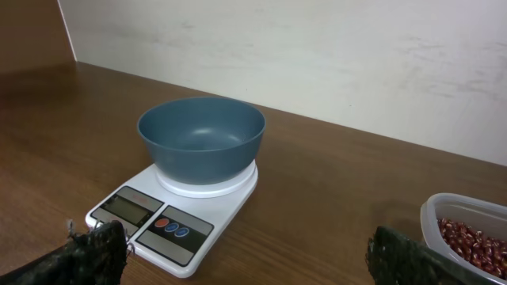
Input: Does the bowl at column 201, row 131 measure less than 2 in in width? (Y/N)
Output: N
Input: How should the scale at column 175, row 214 be displaced, using the camera's left/right, up/down and forward/back directions, so that it sits where the bowl at column 201, row 131 is? I need it in inches.
Output: right 0.3 in, up 4.1 in and forward 4.7 in
